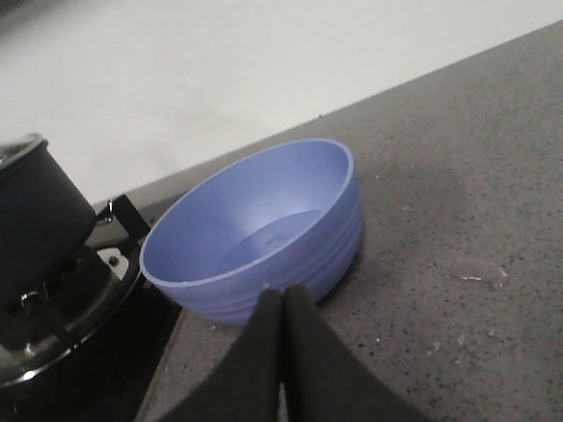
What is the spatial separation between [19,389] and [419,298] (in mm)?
306

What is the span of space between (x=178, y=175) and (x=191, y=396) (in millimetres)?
582

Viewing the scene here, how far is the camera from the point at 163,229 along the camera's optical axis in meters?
0.306

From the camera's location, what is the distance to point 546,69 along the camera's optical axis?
40.3cm

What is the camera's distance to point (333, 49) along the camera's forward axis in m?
0.530

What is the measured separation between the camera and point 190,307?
0.791 feet

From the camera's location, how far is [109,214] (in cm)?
41.9

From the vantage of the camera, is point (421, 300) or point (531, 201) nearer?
point (421, 300)

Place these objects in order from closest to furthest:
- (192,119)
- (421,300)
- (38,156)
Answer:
(421,300) < (38,156) < (192,119)

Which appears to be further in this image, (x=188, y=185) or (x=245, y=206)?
(x=188, y=185)

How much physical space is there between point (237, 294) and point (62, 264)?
0.624ft

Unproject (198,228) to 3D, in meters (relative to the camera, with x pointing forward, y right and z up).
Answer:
(0.330, -0.066, -0.020)

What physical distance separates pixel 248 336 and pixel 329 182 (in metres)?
0.232

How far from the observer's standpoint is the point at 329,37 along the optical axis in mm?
523

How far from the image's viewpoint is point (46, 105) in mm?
606

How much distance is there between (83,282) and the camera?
0.377 meters

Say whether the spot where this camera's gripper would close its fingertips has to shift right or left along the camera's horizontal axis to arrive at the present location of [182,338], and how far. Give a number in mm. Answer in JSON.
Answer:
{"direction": "left", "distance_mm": 74}

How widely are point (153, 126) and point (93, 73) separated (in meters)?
0.099

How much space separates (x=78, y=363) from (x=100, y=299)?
6.3cm

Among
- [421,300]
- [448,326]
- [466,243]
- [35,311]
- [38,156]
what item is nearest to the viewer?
[448,326]

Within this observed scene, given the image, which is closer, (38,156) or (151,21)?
(38,156)

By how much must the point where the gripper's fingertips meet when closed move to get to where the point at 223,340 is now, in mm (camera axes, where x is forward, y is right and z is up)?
(171, -42, -61)

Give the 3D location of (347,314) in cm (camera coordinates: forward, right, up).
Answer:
(25.6, 3.7, -6.7)

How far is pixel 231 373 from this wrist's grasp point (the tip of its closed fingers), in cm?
4.4

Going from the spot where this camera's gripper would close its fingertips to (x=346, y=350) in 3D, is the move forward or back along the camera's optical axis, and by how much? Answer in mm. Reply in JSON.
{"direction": "back", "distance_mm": 35}

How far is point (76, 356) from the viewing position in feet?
1.106

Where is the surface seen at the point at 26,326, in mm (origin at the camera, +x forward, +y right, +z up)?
(352, -209, -101)
